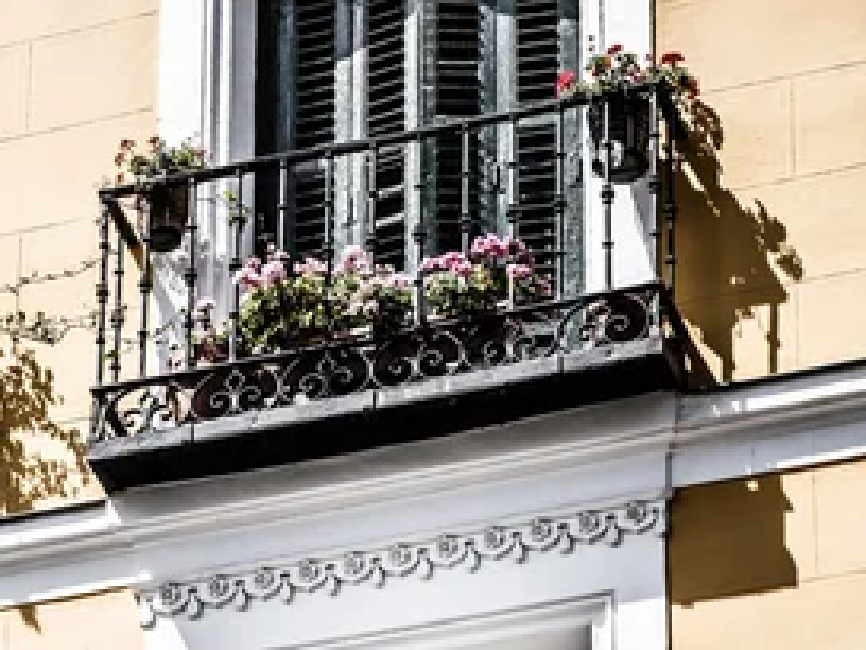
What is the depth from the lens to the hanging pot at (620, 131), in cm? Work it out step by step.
Edges: (619, 89), (619, 184)
Actual span across the view ≈ 32.9 cm
Span in the image = 184 - 89 = 95 px
Focal length ≈ 5400 px
Depth = focal length · actual span / span in the image = 5400 · 32.9 / 95 = 1870.1 cm
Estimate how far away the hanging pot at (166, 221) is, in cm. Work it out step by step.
Edges: (168, 182), (166, 252)
Actual span across the view ≈ 25.6 cm
Span in the image = √((168 - 166)² + (252 - 182)²) = 70 px
Depth = focal length · actual span / span in the image = 5400 · 25.6 / 70 = 1974.9 cm
